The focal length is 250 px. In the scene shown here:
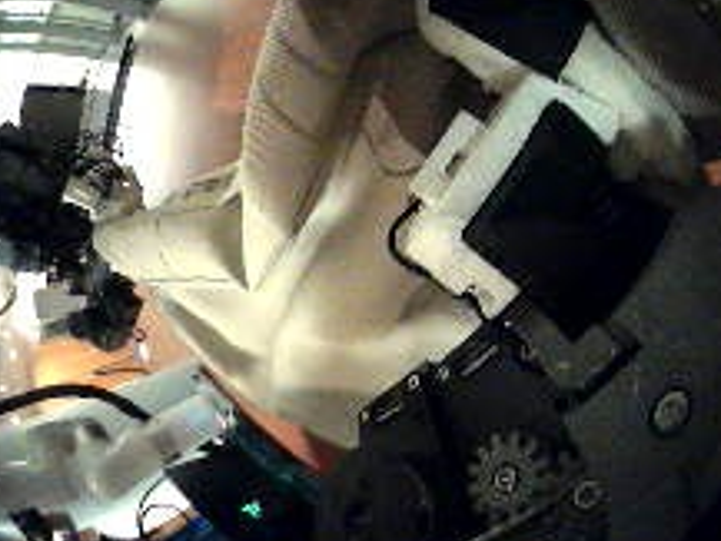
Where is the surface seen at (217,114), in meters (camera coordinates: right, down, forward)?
(-0.154, -0.166, 0.211)

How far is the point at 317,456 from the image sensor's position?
0.841ft

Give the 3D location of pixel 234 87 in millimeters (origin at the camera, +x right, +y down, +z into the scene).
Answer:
(-128, -185, 194)

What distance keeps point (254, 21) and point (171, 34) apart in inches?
10.94

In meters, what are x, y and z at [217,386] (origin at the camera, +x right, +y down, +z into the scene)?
(-0.278, 0.243, 0.438)

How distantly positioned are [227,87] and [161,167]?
0.192 m

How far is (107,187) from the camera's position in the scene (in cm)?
14.1

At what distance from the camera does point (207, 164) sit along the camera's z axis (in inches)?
9.13

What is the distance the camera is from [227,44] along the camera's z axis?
187 millimetres

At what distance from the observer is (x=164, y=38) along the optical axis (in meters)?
0.247

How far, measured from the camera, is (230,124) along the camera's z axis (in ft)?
0.672

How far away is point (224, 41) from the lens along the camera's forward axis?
18.7 cm

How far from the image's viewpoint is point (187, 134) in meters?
0.243

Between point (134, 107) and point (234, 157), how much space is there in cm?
43.5

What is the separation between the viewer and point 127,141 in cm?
35.7

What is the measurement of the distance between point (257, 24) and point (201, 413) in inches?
25.00

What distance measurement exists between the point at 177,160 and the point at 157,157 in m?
0.084

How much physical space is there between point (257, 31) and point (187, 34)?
20.0cm
